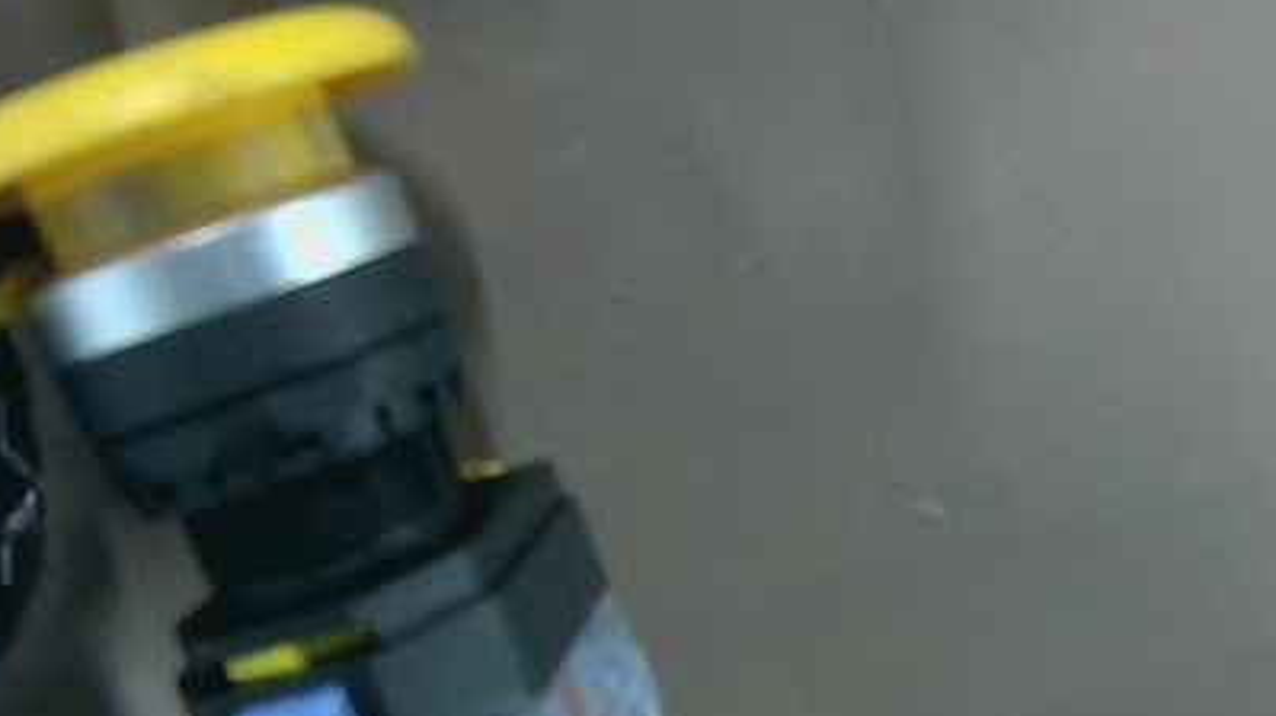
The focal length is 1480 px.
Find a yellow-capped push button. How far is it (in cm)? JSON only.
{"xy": [187, 132], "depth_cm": 10.1}
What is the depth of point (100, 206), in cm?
10.3
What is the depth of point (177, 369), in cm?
10.4
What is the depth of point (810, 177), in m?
0.143
